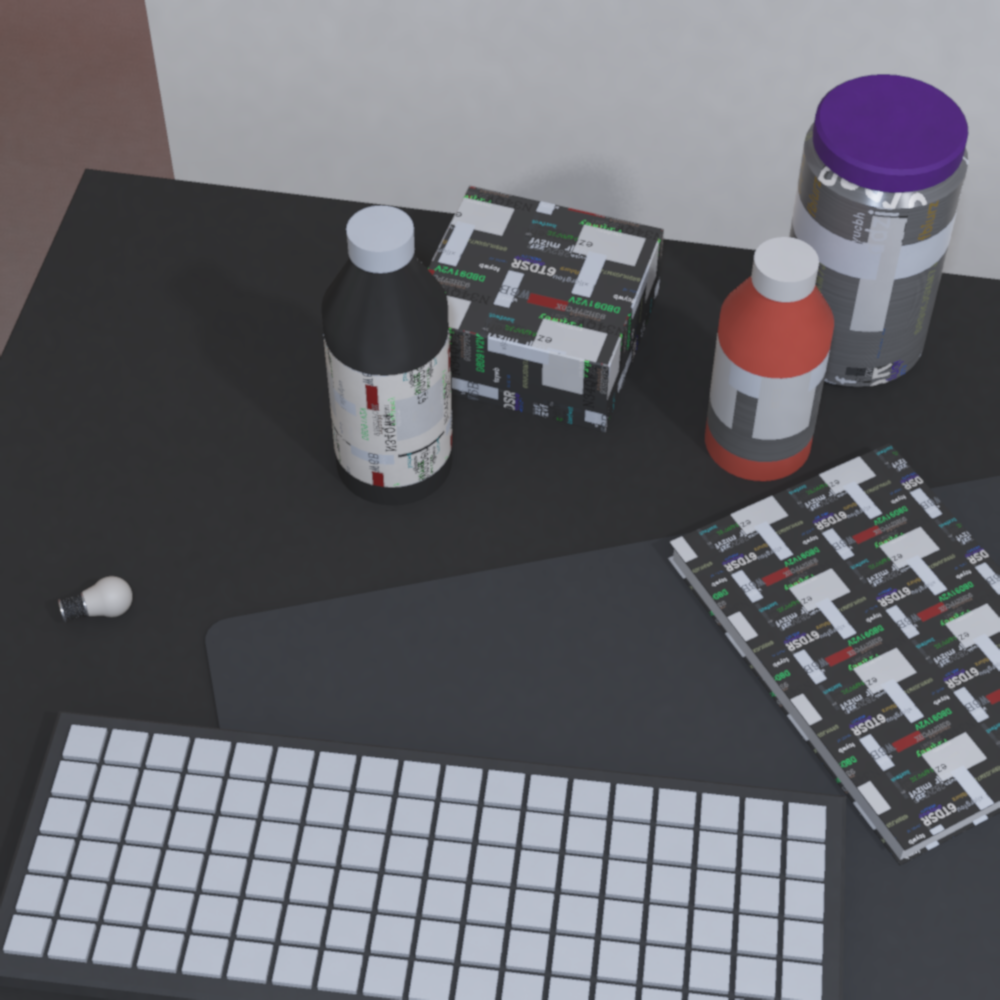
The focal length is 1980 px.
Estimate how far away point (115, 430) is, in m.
1.030
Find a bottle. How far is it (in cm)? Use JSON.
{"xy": [769, 365], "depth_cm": 94.3}
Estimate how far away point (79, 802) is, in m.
0.869
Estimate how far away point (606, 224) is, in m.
1.054
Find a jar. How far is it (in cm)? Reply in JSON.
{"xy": [880, 216], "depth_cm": 94.8}
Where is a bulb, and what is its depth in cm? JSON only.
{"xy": [99, 600], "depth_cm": 94.2}
